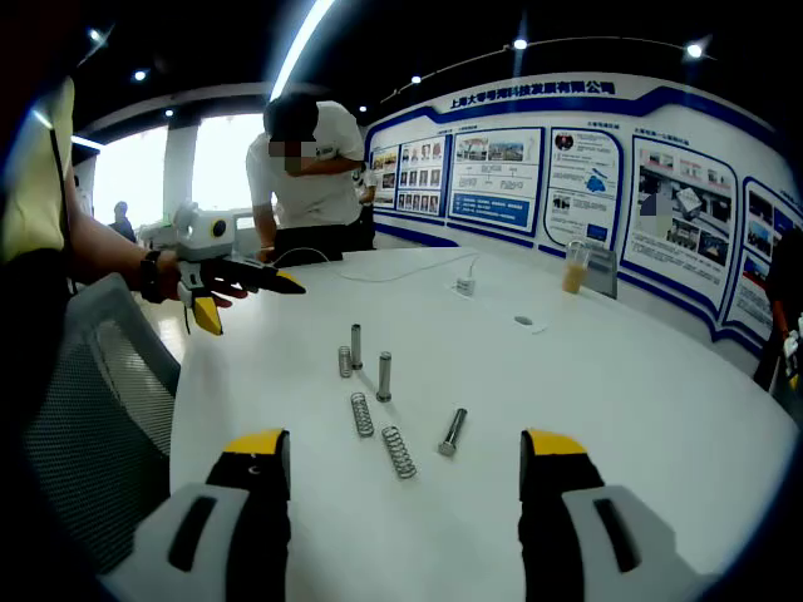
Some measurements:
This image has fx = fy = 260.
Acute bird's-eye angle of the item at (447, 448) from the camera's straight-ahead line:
27 degrees
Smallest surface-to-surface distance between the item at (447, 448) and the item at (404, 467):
2.7 centimetres
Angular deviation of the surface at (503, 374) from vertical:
90 degrees
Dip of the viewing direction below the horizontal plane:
21 degrees
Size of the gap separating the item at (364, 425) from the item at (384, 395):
1.6 centimetres
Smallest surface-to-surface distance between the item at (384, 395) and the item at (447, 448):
7.2 centimetres
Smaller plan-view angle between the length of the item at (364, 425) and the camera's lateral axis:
73 degrees
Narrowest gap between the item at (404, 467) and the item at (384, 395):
4.4 centimetres
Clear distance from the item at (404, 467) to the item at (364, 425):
1.0 centimetres
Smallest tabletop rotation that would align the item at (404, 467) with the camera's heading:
21 degrees
